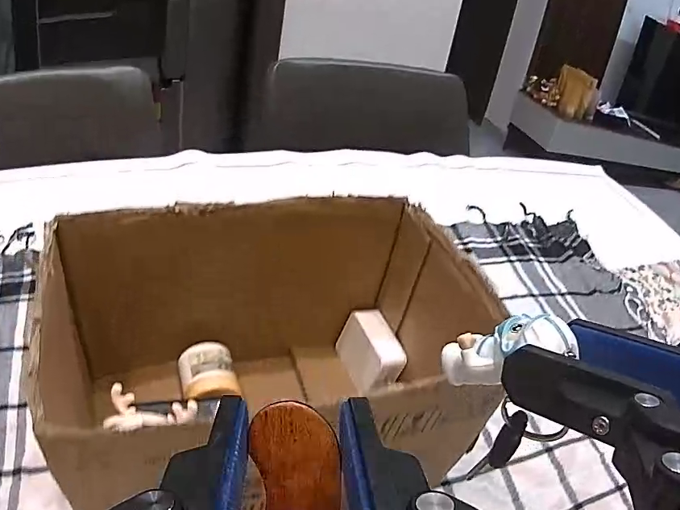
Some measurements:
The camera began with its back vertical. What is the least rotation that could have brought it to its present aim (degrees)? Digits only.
37
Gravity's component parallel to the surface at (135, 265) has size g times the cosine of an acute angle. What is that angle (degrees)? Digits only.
3
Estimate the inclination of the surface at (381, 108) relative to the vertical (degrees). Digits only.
30
